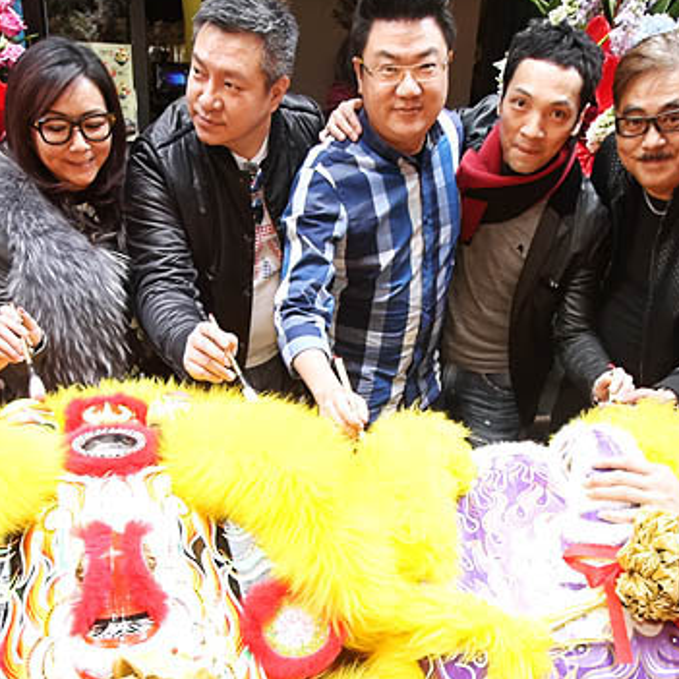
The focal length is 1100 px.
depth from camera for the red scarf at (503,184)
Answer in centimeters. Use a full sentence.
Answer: Looking through the camera, the red scarf at (503,184) is about 201.6 cm away.
